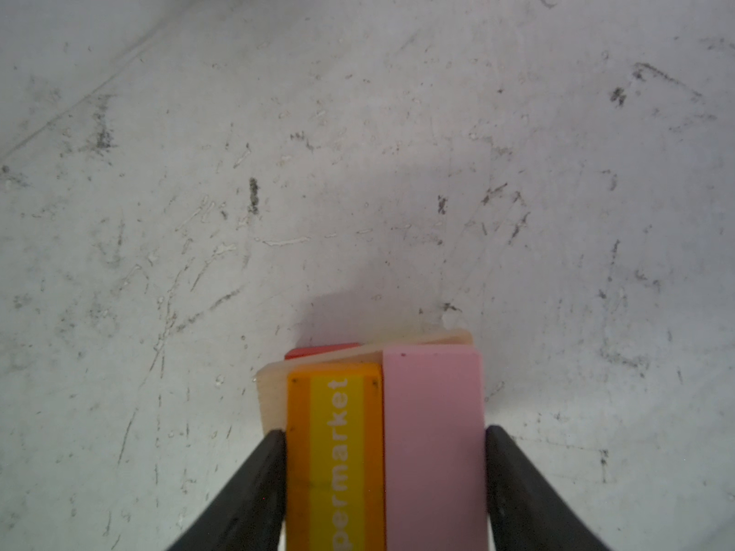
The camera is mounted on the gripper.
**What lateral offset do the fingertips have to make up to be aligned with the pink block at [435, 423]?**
Right by 1.6 cm

